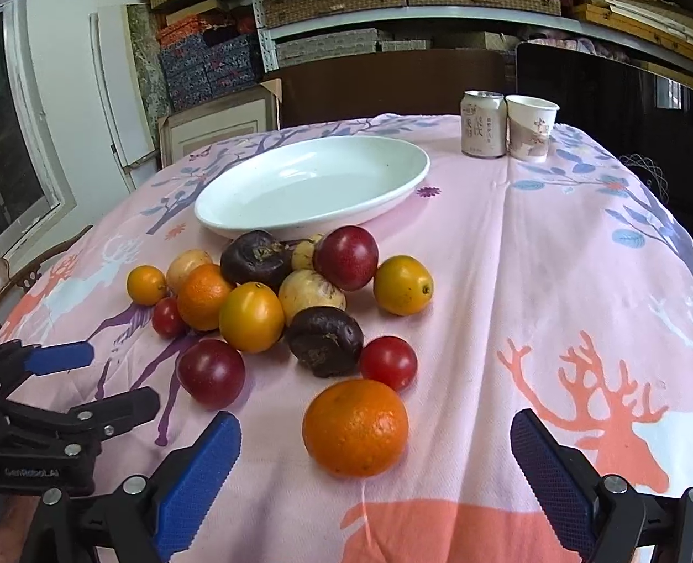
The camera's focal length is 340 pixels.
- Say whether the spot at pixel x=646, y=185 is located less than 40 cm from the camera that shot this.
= Nope.
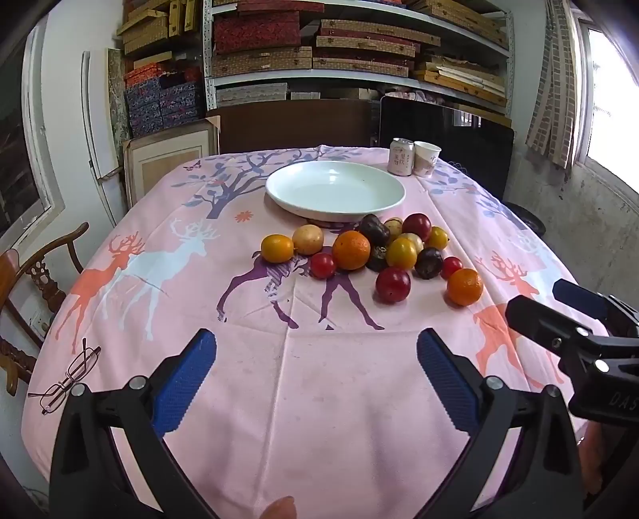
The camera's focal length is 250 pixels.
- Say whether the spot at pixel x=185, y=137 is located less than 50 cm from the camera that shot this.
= Nope.
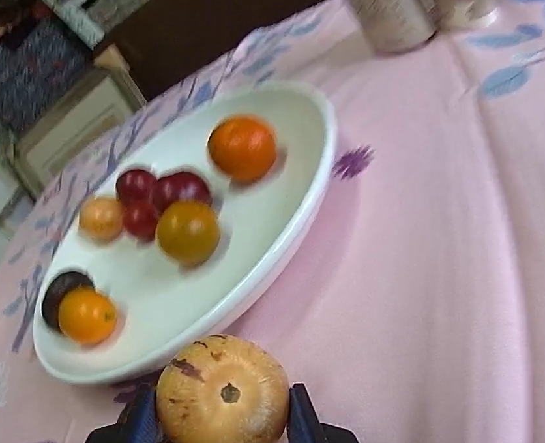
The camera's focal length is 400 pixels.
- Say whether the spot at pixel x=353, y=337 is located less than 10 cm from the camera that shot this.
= Nope.
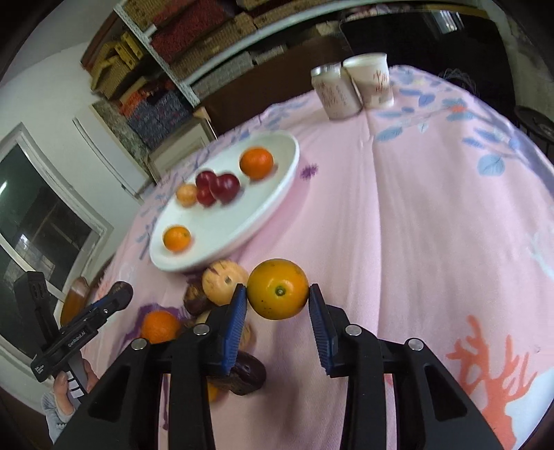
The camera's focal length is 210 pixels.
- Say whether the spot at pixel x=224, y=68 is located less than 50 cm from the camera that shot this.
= Nope.
